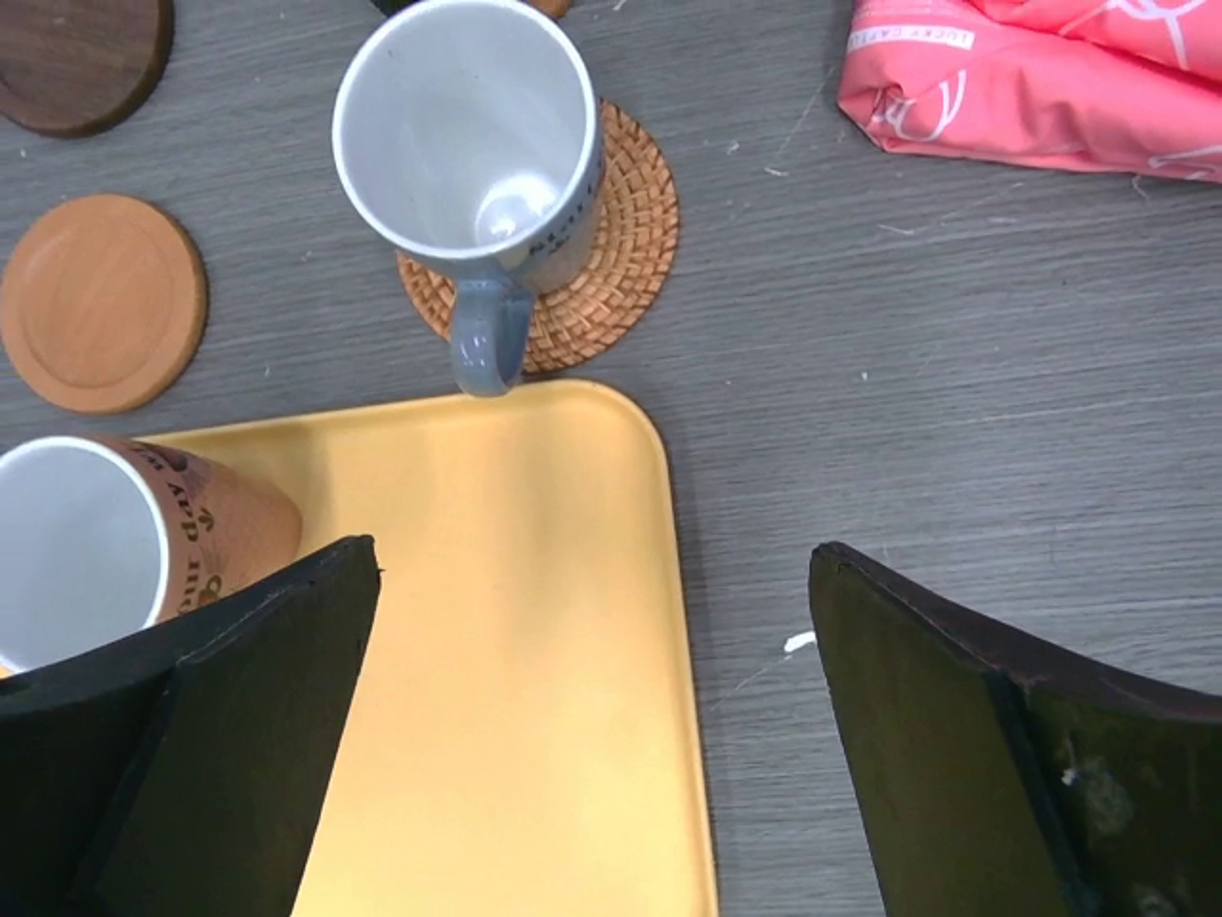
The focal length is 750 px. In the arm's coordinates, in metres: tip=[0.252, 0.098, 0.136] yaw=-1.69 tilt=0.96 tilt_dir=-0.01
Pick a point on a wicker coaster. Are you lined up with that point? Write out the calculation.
Wicker coaster: pixel (592, 314)
Going straight down, the gripper lands at: (646, 541)
Error right in the picture: about -0.019 m
Error up in the picture: about 0.082 m
Picture right, in the arm's axes = (cos(yaw), sin(yaw)) = (cos(-1.69), sin(-1.69)) = (-0.119, -0.993)
Picture up, in the arm's axes = (-sin(yaw), cos(yaw)) = (0.993, -0.119)
Move = error right * picture right + error up * picture up = -0.019 * (-0.119, -0.993) + 0.082 * (0.993, -0.119) = (0.084, 0.009) m
Target = tip + move = (0.252, 0.098) + (0.084, 0.009) = (0.336, 0.107) m
Length of the move = sqrt(0.084^2 + 0.009^2) = 0.084 m
Lined up (within 0.02 m)? 0.084 >= 0.02, so no
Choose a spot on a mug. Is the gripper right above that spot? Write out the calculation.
Mug: pixel (464, 128)
Going straight down, the gripper lands at: (646, 541)
Error right in the picture: about -0.053 m
Error up in the picture: about 0.132 m
Picture right, in the arm's axes = (cos(yaw), sin(yaw)) = (cos(-1.69), sin(-1.69)) = (-0.119, -0.993)
Picture up, in the arm's axes = (-sin(yaw), cos(yaw)) = (0.993, -0.119)
Move = error right * picture right + error up * picture up = -0.053 * (-0.119, -0.993) + 0.132 * (0.993, -0.119) = (0.137, 0.037) m
Target = tip + move = (0.252, 0.098) + (0.137, 0.037) = (0.389, 0.135) m
Length of the move = sqrt(0.137^2 + 0.037^2) = 0.142 m
Lined up (within 0.02 m)? 0.142 >= 0.02, so no
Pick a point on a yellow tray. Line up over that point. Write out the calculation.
Yellow tray: pixel (520, 774)
Going straight down, the gripper lands at: (646, 541)
Error right in the picture: about -0.047 m
Error up in the picture: about -0.086 m
Picture right, in the arm's axes = (cos(yaw), sin(yaw)) = (cos(-1.69), sin(-1.69)) = (-0.119, -0.993)
Picture up, in the arm's axes = (-sin(yaw), cos(yaw)) = (0.993, -0.119)
Move = error right * picture right + error up * picture up = -0.047 * (-0.119, -0.993) + (-0.086) * (0.993, -0.119) = (-0.080, 0.057) m
Target = tip + move = (0.252, 0.098) + (-0.080, 0.057) = (0.172, 0.155) m
Length of the move = sqrt((-0.080)^2 + 0.057^2) = 0.098 m
Lined up to begin with (within 0.02 m)? 0.098 >= 0.02, so no
